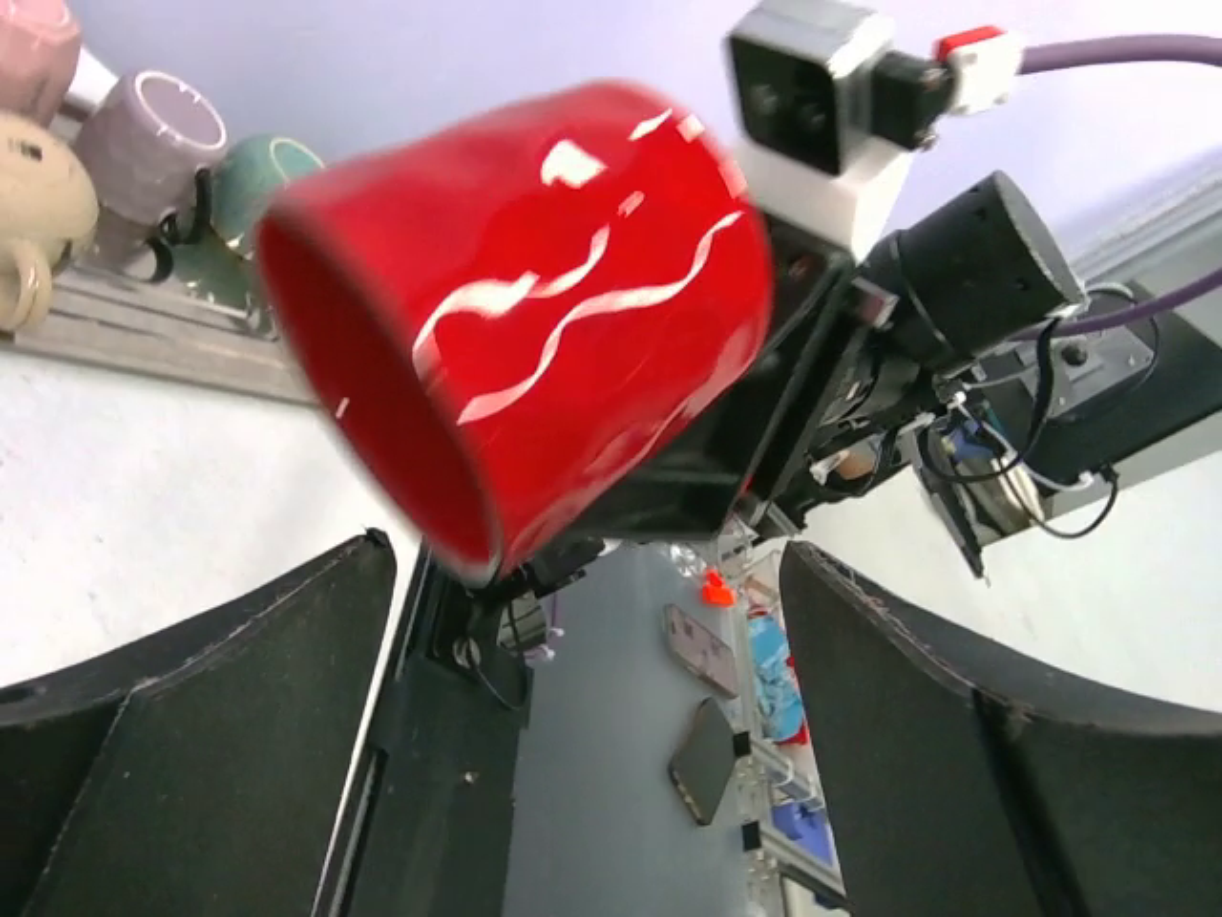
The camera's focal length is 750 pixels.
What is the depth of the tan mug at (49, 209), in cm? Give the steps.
Real size ≈ 10.8 cm
Edge pixels: (49, 134), (49, 310)
Size in pixels = 310 - 134 = 176 px
Distance from the camera = focal length × real size / size in pixels = 750 × 10.8 / 176 = 46.0 cm
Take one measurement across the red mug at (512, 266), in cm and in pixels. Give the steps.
Real size ≈ 7.5 cm
Edge pixels: (416, 142), (655, 452)
Size in pixels = √((655 - 416)² + (452 - 142)²) = 391 px
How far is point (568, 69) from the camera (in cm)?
69.4
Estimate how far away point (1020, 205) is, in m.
0.256
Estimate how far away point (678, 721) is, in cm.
90.4
